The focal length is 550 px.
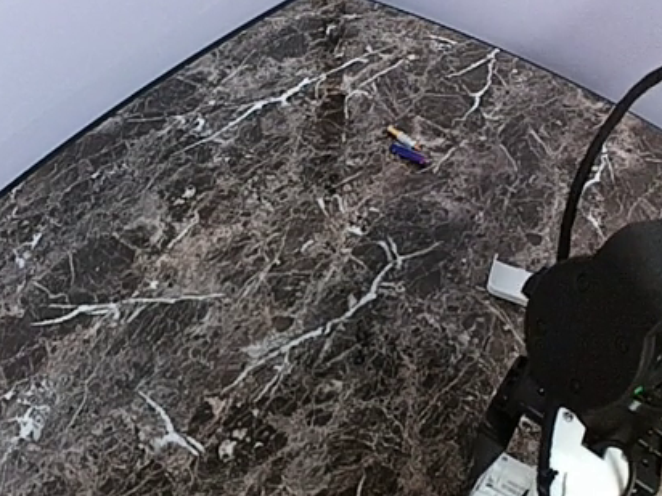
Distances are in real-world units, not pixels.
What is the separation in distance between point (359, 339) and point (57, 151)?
1.361 feet

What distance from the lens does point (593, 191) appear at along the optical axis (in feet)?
1.773

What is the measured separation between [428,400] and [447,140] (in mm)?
294

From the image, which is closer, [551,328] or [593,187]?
[551,328]

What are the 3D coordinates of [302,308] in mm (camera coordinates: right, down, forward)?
(-23, 49, 443)

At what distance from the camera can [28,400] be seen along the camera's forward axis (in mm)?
379

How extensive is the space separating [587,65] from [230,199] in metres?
0.550

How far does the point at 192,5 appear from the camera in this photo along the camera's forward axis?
658mm

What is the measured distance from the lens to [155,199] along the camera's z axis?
1.686 feet

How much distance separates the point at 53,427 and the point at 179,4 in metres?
0.528

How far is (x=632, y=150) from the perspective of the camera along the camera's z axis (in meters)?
0.588

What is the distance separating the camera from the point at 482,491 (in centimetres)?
34.0

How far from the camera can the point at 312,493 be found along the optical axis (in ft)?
1.153

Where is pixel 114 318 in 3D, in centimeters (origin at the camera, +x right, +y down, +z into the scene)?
(-17.9, 5.8, 43.1)

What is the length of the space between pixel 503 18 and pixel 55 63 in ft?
2.012

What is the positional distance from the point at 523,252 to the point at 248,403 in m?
0.278

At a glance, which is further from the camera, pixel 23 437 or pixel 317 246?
pixel 317 246

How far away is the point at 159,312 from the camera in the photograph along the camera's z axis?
437 mm

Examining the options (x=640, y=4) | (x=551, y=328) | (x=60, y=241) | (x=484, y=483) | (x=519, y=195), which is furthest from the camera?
(x=640, y=4)

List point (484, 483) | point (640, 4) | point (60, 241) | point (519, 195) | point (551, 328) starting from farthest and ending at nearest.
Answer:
1. point (640, 4)
2. point (519, 195)
3. point (60, 241)
4. point (484, 483)
5. point (551, 328)

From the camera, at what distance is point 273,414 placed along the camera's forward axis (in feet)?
1.269

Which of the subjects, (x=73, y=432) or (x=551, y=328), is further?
(x=73, y=432)

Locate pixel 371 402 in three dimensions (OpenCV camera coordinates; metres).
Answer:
(0.032, 0.113, 0.396)
